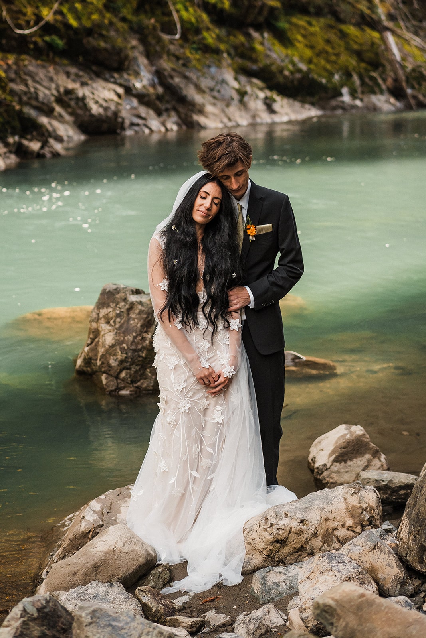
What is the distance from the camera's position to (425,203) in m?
14.4

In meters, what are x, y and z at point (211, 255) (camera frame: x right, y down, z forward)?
(-0.01, -0.33, 3.54)

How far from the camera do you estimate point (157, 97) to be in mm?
28578

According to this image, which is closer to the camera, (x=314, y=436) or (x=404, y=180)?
(x=314, y=436)

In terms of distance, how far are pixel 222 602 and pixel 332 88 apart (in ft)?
119

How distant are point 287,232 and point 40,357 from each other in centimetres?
404

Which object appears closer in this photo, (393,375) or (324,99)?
(393,375)

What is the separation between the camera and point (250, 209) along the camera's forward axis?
363 cm

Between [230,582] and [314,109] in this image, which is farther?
[314,109]

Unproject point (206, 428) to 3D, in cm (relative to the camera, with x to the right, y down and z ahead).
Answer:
(-4, 61, 371)

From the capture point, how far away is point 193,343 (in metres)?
3.70

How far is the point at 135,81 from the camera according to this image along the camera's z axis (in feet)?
92.1

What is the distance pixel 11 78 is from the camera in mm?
23125

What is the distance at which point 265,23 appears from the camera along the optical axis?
36781mm

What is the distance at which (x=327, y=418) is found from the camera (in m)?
5.56

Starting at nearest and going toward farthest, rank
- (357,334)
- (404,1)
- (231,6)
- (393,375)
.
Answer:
(393,375) → (357,334) → (231,6) → (404,1)

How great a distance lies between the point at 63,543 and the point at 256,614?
135cm

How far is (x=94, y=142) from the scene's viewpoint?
2425 centimetres

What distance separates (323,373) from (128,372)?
1.85m

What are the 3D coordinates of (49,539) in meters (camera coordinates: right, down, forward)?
(-1.00, 1.35, 4.12)

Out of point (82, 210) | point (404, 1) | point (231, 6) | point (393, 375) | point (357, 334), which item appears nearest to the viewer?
point (393, 375)

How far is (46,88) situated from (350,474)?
22828mm

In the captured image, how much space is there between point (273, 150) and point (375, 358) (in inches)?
624
